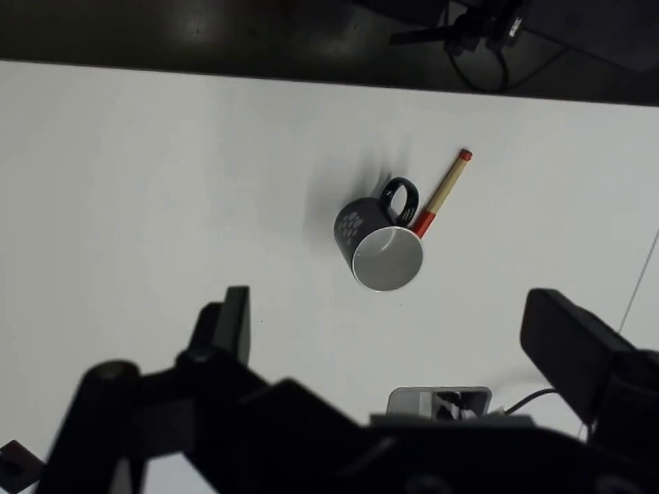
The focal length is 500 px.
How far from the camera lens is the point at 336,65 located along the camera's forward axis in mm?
1363

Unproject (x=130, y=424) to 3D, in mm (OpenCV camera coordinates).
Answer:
(-38, 34, 93)

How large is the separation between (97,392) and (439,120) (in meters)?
0.58

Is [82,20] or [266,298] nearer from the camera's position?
[266,298]

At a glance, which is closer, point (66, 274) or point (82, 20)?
point (66, 274)

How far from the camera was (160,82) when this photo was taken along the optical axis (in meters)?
0.55

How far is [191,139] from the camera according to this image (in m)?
0.58

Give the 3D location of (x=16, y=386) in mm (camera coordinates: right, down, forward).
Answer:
(-427, 191, 656)

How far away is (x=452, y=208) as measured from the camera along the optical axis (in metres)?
0.67

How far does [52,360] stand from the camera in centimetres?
65.2

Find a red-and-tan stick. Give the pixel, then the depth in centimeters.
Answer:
(444,191), 65.1 centimeters

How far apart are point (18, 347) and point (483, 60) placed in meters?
1.33

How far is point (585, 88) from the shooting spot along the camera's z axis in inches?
60.63

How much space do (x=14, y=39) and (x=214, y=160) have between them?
969mm

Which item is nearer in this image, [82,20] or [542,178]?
[542,178]

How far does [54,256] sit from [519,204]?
59.8 cm

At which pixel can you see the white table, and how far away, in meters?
[160,206], 0.602 meters

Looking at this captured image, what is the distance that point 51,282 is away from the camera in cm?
61.1

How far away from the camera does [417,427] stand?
99 mm

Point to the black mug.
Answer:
(377, 236)
